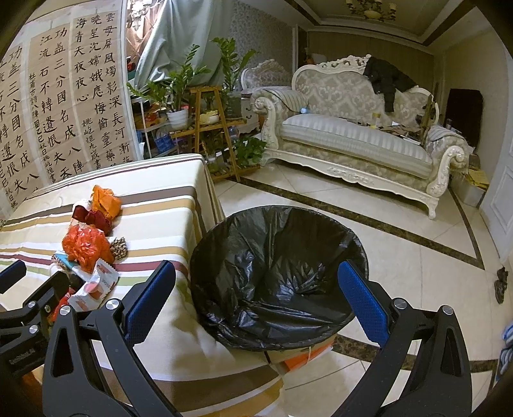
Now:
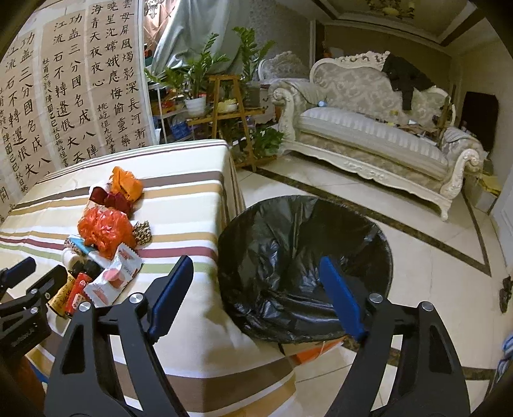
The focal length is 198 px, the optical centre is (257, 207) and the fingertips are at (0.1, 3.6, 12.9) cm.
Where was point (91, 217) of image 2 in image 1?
[73, 234]
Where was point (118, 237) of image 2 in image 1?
[96, 253]
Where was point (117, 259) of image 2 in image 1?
[96, 273]
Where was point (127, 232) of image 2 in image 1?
[104, 248]
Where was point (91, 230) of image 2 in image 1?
[73, 246]
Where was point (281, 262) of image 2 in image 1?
[255, 273]
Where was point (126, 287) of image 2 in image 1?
[105, 299]
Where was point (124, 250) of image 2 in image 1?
[102, 265]
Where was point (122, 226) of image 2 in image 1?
[99, 243]
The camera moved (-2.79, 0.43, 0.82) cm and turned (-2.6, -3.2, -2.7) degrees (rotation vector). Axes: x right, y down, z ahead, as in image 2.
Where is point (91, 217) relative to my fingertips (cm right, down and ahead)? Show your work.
In image 1: (73, 234)
Lens distortion: too large to triangulate
Estimated depth ~ 16.1 cm
Right of the camera ~ -18.3 cm
Down from the camera ~ 1.1 cm
From the fingertips = (right, down, depth) - fingertips = (-18.3, 1.1, 16.1) - (0.1, 3.6, 12.9) = (-18.4, -2.5, 3.2) cm
Would the fingertips close on that exact spot? no
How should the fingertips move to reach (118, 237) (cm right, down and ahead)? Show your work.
In image 1: (96, 253)
Lens distortion: too large to triangulate
Estimated depth ~ 15.7 cm
Right of the camera ~ -13.6 cm
Down from the camera ~ 3.0 cm
From the fingertips = (right, down, depth) - fingertips = (-13.6, 3.0, 15.7) - (0.1, 3.6, 12.9) = (-13.7, -0.6, 2.8) cm
Would the fingertips close on that exact spot? no
